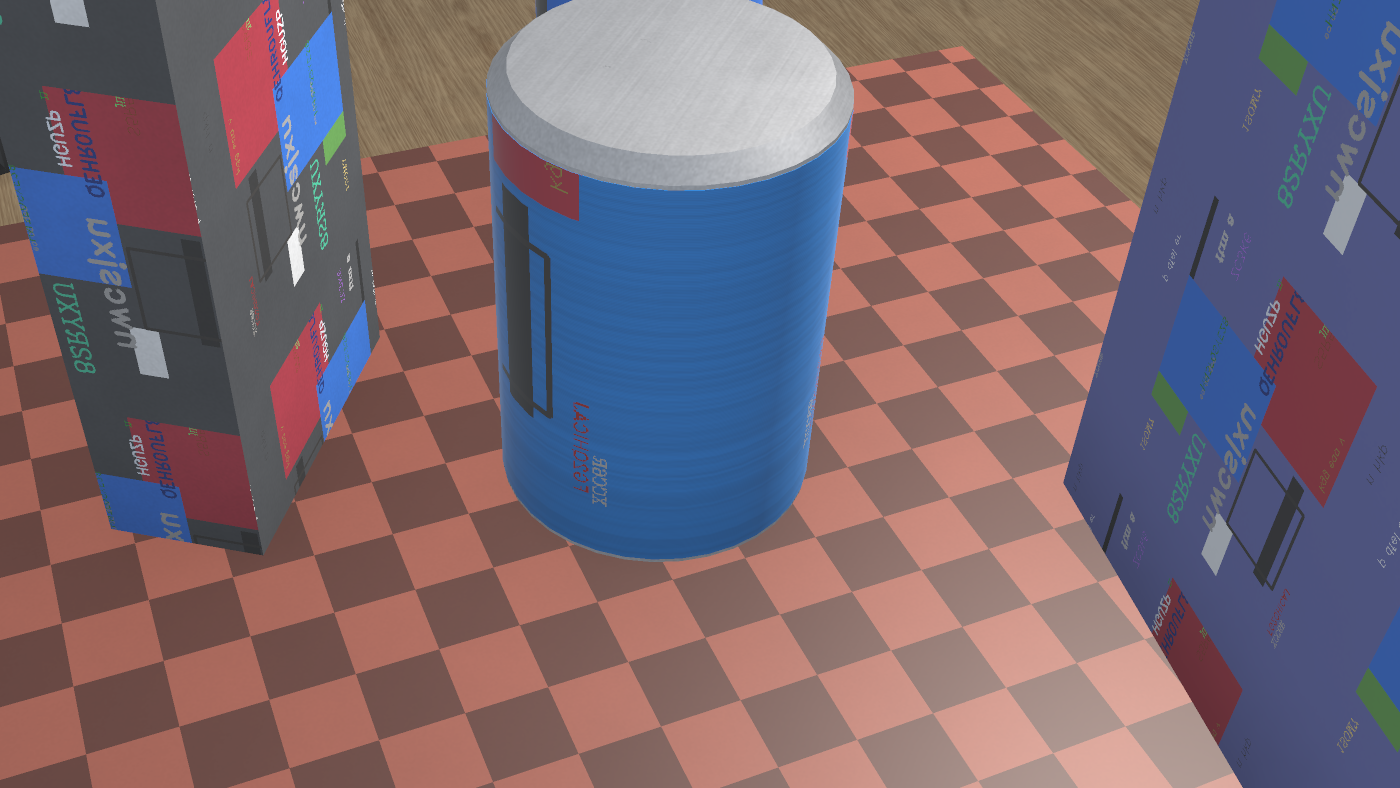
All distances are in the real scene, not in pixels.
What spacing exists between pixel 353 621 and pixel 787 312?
11.7 centimetres

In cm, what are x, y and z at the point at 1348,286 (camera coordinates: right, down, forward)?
(11.1, -1.8, 27.0)

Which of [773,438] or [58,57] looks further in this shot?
[773,438]

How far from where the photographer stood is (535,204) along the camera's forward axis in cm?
30.6

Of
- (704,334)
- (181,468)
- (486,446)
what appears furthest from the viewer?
(486,446)

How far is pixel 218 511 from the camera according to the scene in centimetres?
35.1

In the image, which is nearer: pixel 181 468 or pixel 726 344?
pixel 726 344

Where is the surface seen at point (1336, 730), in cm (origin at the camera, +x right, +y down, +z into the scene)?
(11.6, 6.2, 28.9)

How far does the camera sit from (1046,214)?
0.478 meters

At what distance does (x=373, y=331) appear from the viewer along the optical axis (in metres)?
0.412

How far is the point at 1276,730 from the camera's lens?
0.309 meters

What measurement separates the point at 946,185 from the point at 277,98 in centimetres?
22.9

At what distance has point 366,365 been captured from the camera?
410 millimetres

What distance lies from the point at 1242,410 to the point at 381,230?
0.825ft

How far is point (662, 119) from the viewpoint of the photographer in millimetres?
300

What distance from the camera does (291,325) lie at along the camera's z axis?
353 millimetres

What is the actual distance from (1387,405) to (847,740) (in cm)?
12.7
